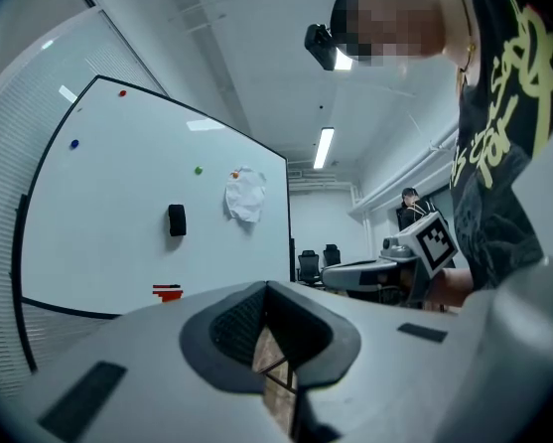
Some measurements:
Range to the eraser at column 177, row 220?
=> 0.45 m
how far is it the surface at column 352, row 223 to the eraser at column 177, row 220
=> 4.06 m
I wonder if the surface at column 374, row 275 is further away from the camera than the surface at column 361, row 114.
=> no
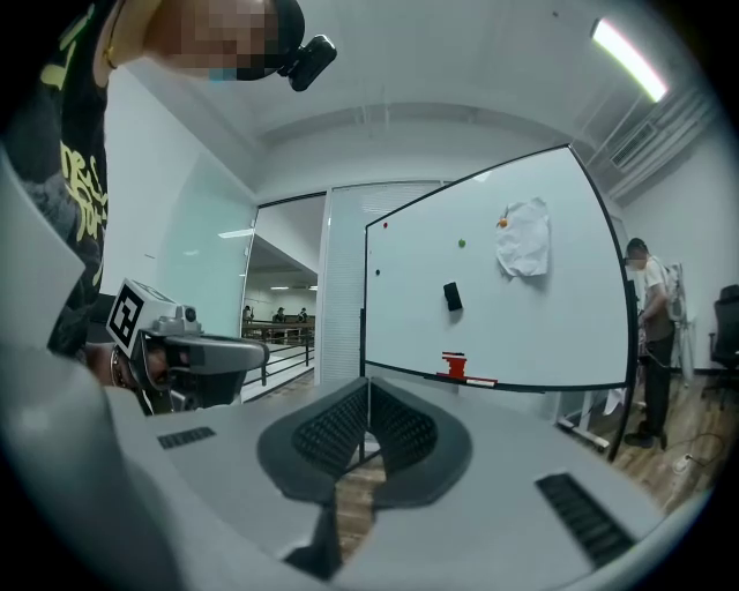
Range to the eraser at column 452, row 297?
=> 0.65 m
how far is it the surface at column 256, row 149 to the eraser at column 452, row 297
=> 3.49 m
I wonder if the surface at column 319, row 267 is further away from the camera than the surface at column 437, row 334.
=> yes
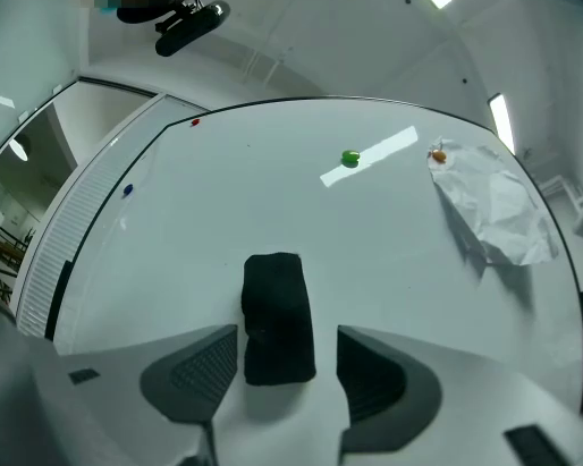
Range to the surface at column 182, row 188?
=> 0.29 m
how far is it the eraser at column 278, row 318 to the surface at column 182, row 188
=> 0.30 m
I wonder if the eraser at column 278, row 318 is further away from the camera than the surface at column 224, row 250.
=> no
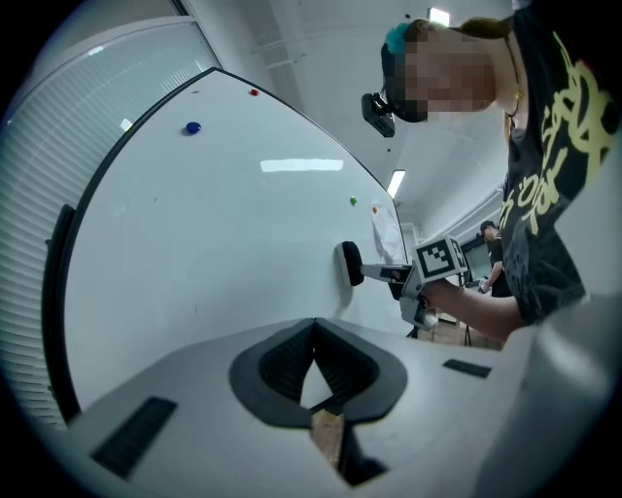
Range to the surface at column 404, row 141?
=> 2.21 m
how far is it the eraser at column 350, row 262 to the surface at column 433, row 160
=> 3.82 m
I wonder if the eraser at column 350, row 262 is further away from the camera than the surface at column 433, row 160.
=> no
